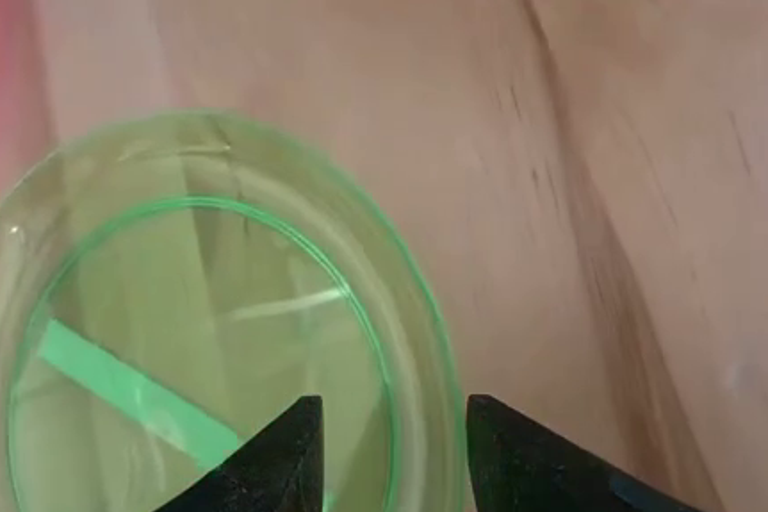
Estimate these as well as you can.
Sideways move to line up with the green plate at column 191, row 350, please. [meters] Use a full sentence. The arm's lateral step to align the jaws with the green plate at column 191, row 350 is 0.051 m left.
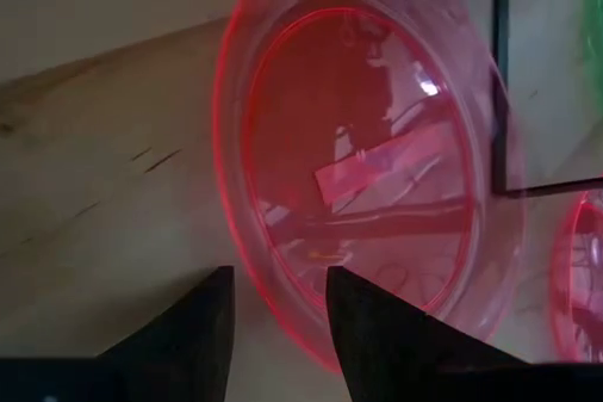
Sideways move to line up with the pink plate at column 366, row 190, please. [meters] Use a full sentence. The arm's lateral step to align the jaws with the pink plate at column 366, row 190 is 0.032 m right.
